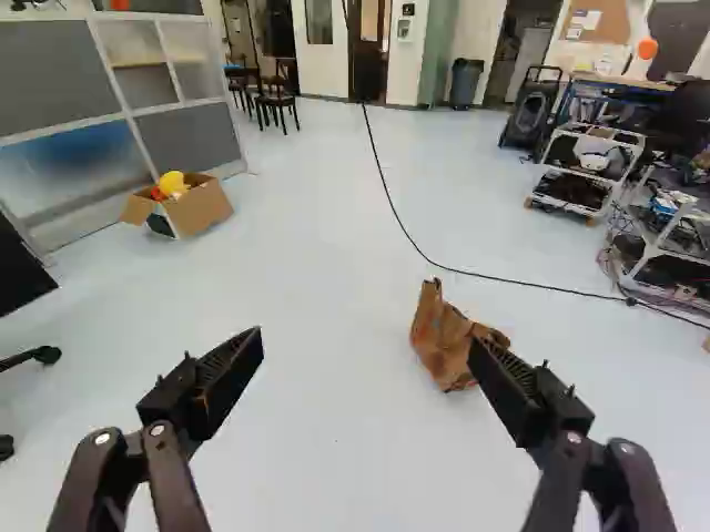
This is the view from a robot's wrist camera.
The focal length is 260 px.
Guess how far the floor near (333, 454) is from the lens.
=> 88 centimetres.
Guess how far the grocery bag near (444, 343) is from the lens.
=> 102 centimetres.
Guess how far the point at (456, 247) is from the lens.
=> 179 centimetres.
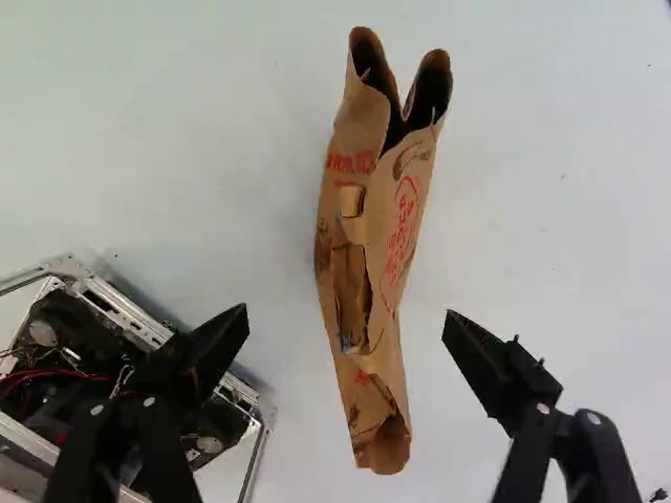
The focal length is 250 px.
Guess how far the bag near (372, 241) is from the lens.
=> 19 centimetres.
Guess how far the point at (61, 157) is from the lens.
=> 46 centimetres.
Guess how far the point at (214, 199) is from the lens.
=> 49 centimetres.
